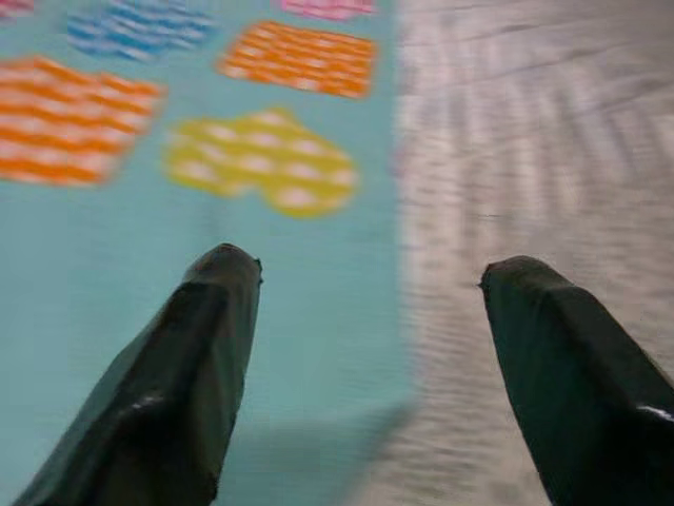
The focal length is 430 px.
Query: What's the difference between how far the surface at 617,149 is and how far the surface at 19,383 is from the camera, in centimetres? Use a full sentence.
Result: How much farther the surface at 617,149 is than the surface at 19,383 from the camera: 20.1 centimetres.
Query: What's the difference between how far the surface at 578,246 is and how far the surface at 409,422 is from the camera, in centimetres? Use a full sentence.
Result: How much farther the surface at 578,246 is than the surface at 409,422 from the camera: 9.2 centimetres.
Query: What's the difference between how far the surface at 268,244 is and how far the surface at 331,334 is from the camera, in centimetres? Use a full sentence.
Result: How much farther the surface at 268,244 is than the surface at 331,334 from the camera: 3.5 centimetres.
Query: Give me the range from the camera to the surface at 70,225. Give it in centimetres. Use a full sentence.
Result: The range from the camera to the surface at 70,225 is 22.1 centimetres.
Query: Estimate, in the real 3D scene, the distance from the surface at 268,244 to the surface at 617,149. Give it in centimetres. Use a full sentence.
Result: A straight line from the surface at 268,244 to the surface at 617,149 would be 31.6 centimetres long.
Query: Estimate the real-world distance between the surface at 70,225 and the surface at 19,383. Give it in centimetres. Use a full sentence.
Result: The real-world distance between the surface at 70,225 and the surface at 19,383 is approximately 8.9 centimetres.
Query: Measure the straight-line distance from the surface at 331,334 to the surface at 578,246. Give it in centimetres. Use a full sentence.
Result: The straight-line distance between the surface at 331,334 and the surface at 578,246 is 17.5 centimetres.
